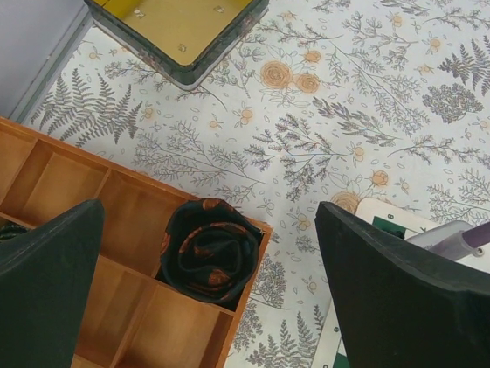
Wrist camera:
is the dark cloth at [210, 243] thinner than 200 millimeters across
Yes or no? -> yes
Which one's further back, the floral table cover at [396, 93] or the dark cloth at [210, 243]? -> floral table cover
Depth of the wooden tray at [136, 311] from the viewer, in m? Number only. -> 0.341
